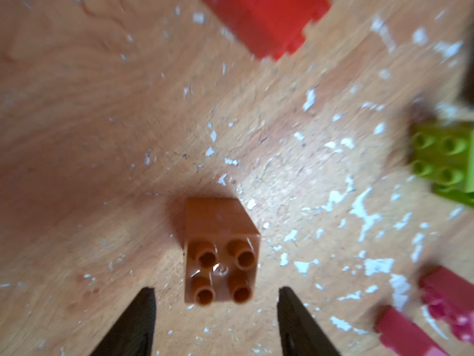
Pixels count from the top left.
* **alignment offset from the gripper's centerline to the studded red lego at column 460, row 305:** Right: 159 mm; down: 56 mm.
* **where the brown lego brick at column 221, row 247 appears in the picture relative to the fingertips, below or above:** Above.
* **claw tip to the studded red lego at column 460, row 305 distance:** 172 mm.
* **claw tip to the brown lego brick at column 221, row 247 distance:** 19 mm.
